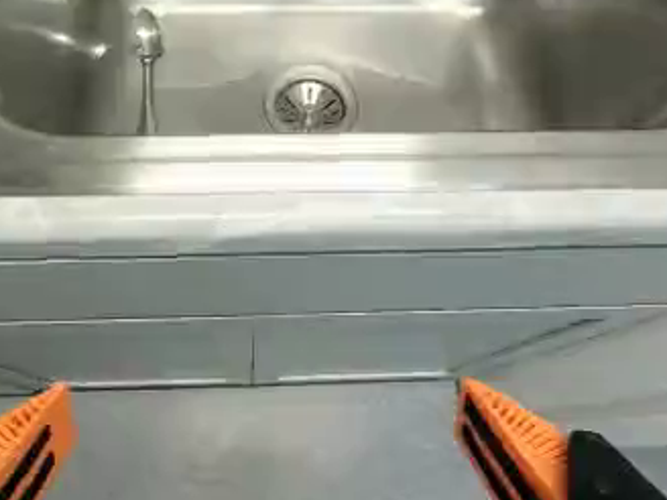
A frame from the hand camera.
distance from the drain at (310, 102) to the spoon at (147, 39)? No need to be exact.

roughly 21 centimeters

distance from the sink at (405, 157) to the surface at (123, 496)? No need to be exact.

roughly 98 centimeters

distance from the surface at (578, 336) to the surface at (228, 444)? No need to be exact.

roughly 71 centimeters

